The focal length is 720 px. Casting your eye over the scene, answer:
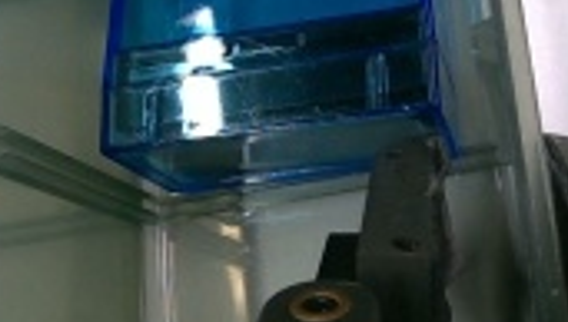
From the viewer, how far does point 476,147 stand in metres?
0.106

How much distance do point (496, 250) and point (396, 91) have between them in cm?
3.0

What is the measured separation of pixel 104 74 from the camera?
0.374 ft

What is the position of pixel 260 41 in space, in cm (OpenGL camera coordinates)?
(-0.3, 1.7, -10.7)

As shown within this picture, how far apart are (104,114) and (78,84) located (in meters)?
0.011

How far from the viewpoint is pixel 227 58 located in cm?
10.8

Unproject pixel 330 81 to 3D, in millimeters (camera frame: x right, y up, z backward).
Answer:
(7, 11, -102)

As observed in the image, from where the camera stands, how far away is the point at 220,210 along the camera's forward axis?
0.127 metres

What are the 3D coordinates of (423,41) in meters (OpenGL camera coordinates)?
(0.018, 0.015, -0.092)

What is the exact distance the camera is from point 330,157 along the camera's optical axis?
10.7 centimetres

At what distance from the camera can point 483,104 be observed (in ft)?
0.353

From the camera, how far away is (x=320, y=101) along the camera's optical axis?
0.102m

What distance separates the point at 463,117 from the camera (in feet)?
0.353

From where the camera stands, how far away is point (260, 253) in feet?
0.402

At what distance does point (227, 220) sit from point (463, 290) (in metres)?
0.042

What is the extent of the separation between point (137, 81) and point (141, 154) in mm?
11
